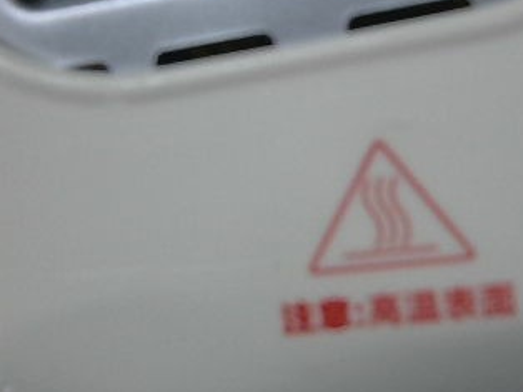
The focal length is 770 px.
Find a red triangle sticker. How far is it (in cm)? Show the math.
Position in the image: (387, 227)
Endpoints: (380, 140), (393, 270)
Size in pixels = sqrt((393 - 380)**2 + (270 - 140)**2) = 131 px
Actual size ~ 1.4 cm
Depth = focal length * actual size / size in pixels = 770 * 1.4 / 131 = 8.2 cm
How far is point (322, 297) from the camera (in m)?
0.09
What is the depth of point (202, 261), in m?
0.09
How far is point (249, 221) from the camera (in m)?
0.09
